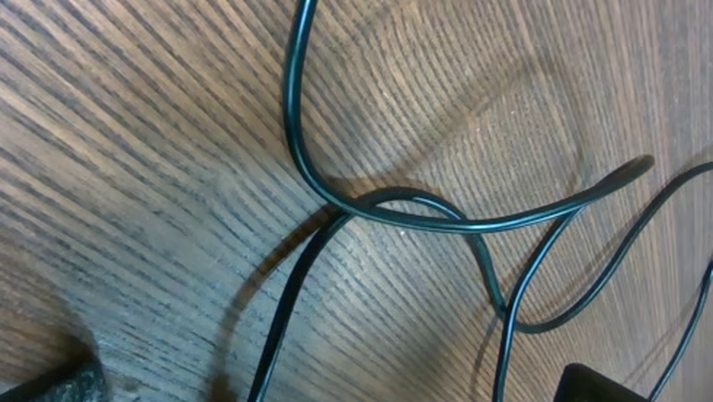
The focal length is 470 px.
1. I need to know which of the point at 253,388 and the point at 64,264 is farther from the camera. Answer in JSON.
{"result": "point at 253,388"}
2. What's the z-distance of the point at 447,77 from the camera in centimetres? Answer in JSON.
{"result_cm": 11.6}
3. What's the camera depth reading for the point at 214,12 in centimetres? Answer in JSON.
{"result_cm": 8.2}
